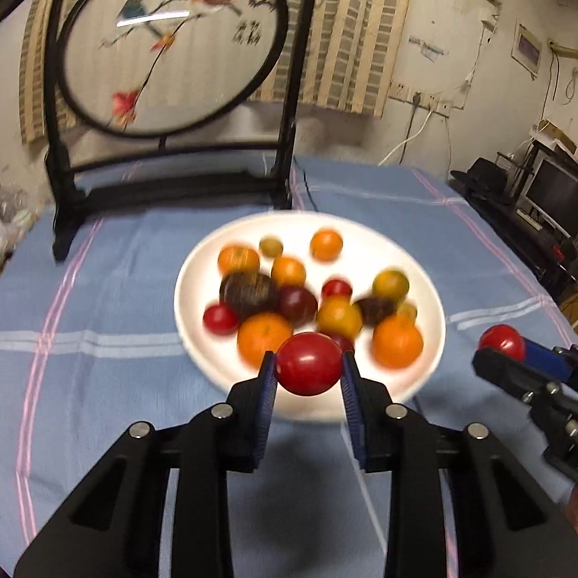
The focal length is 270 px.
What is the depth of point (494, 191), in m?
0.962
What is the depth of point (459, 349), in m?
0.256
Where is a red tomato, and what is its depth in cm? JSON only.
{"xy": [307, 368], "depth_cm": 10.5}
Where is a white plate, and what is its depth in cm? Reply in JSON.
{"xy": [367, 254], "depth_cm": 32.7}
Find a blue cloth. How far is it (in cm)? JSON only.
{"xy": [75, 352], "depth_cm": 18.2}
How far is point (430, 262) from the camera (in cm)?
36.5
